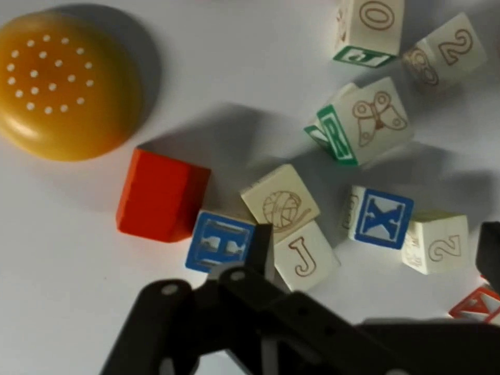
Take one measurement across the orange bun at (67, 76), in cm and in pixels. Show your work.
Actual size ≈ 6.8 cm
Opposite edges: (23, 149), (96, 30)
Apparent size = √((96 - 23)² + (149 - 30)²) = 140 px
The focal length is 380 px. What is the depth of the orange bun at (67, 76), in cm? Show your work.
Depth = focal length × actual size / apparent size = 380 × 6.8 / 140 = 18.5 cm
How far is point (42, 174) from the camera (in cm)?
19.6
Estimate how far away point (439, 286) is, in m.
0.256
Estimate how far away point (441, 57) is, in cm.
20.7
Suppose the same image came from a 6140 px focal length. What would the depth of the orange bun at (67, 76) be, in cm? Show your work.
Depth = focal length × actual size / apparent size = 6140 × 6.8 / 140 = 298.2 cm
